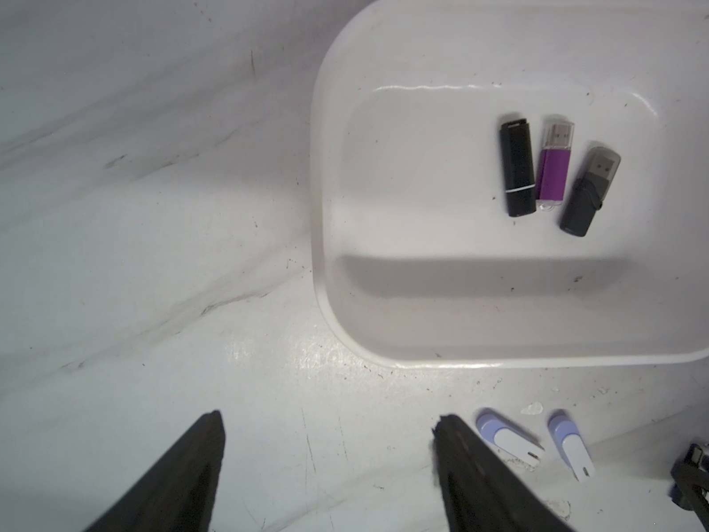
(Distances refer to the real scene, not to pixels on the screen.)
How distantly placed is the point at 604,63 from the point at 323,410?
280 millimetres

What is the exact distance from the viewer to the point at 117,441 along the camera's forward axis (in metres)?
0.219

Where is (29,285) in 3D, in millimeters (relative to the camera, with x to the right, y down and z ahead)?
(-225, 13, 190)

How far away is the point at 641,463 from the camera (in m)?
0.272

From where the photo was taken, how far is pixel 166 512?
6.3 centimetres

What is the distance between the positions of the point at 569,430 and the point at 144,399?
1.077ft

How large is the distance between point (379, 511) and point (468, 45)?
12.56 inches

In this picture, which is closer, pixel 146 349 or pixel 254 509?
pixel 146 349

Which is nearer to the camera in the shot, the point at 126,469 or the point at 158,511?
the point at 158,511

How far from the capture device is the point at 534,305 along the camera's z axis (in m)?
0.232

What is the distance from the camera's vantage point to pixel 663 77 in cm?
19.4

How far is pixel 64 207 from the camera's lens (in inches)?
7.23

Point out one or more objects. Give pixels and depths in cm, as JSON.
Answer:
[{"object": "purple drive", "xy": [553, 167], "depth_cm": 20.5}, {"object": "black drive", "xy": [518, 167], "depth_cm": 20.1}, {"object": "dark grey drive", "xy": [590, 192], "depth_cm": 20.9}]

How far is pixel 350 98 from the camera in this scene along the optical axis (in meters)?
0.188

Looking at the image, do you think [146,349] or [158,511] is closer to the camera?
[158,511]

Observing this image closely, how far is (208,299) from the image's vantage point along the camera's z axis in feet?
0.674

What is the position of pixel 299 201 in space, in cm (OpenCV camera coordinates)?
(-3.8, -4.1, 19.9)

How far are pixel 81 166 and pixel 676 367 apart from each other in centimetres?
45.9
